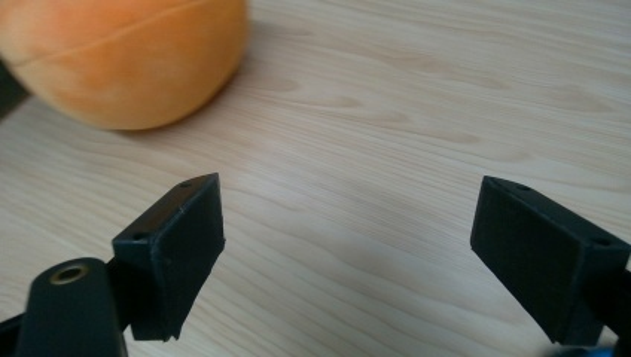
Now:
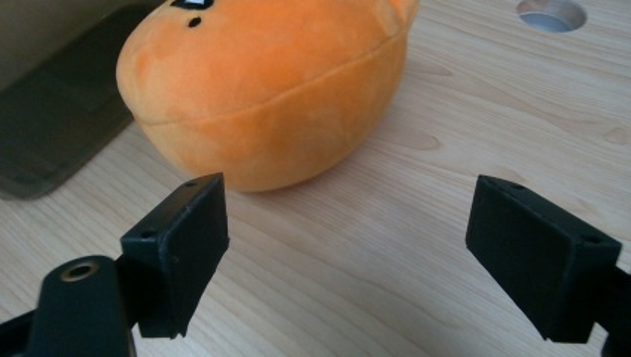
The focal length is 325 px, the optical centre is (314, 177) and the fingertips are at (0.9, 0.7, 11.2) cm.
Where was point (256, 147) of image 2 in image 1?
[109, 74]
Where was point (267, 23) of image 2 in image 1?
out of view
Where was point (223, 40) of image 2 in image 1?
out of view
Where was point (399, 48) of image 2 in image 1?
[233, 2]
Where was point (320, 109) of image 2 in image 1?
[158, 43]
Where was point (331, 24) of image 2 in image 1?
out of view
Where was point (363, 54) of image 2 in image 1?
[192, 0]
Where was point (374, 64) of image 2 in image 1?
[204, 9]
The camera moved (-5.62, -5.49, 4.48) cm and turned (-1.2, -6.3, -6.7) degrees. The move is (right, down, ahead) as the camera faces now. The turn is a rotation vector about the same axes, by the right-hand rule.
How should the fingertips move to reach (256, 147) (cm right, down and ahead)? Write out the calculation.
In image 1: (109, 74)
Lens distortion: small
Corrected for the turn = (109, 74) rotated by (1.2, 6.3, 6.7) degrees = (167, 53)
Shift in y = 53 - 147 = -94 px
Pixels from centre = 53 - 177 = -124 px
Depth = (focal length × move down - pixels from centre × move ahead) / shift = (325 × (-5.49) - (-124) × 4.48) / (-94) = (-1784.25 - (-555.52)) / (-94) = -1228.73 / (-94) = 13.1 cm
Right of the camera = (x - centre x) × depth / focal length = (256 - 314) × 13.1 / 325 = -2.3 cm
Down from the camera = (y - centre y) × depth / focal length = (147 - 177) × 13.1 / 325 = -1.2 cm
From the fingertips = (right, down, depth) - fingertips = (-2.3, -1.2, 13.1) - (0.9, 0.7, 11.2) = (-3.2, -1.9, 1.9) cm
Between the fingers? no
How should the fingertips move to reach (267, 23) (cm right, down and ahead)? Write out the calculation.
In image 1: out of view, so can't triangulate
Estimated depth ≈ 12.0 cm
Right of the camera = (x - centre x) × depth / focal length = (267 - 314) × 12.0 / 325 = -1.7 cm
Down from the camera = (y - centre y) × depth / focal length = (23 - 177) × 12.0 / 325 = -5.7 cm
From the fingertips = (right, down, depth) - fingertips = (-1.7, -5.7, 12.0) - (0.9, 0.7, 11.2) = (-2.6, -6.4, 0.8) cm
Between the fingers? no
